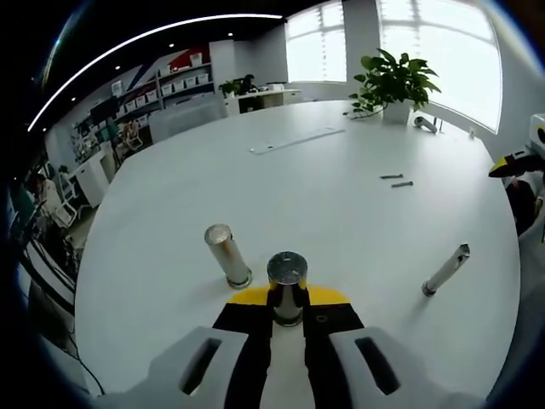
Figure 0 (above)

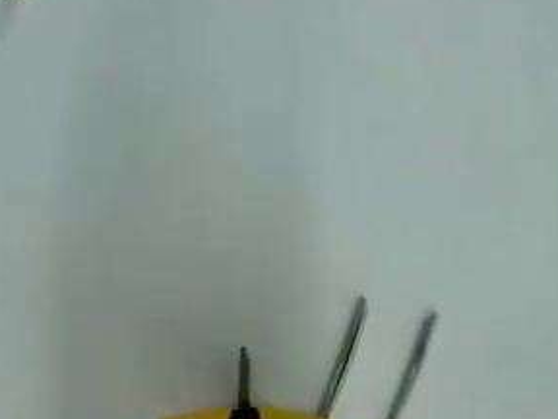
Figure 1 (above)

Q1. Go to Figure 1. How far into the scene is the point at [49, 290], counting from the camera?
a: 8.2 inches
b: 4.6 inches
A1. b

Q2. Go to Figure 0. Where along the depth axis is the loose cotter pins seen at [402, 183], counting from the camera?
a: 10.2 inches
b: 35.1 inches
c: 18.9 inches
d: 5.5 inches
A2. a

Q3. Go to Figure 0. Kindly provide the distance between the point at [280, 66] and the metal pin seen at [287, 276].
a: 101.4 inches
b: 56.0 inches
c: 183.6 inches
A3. c

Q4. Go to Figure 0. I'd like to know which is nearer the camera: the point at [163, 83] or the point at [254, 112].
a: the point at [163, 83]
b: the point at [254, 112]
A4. b

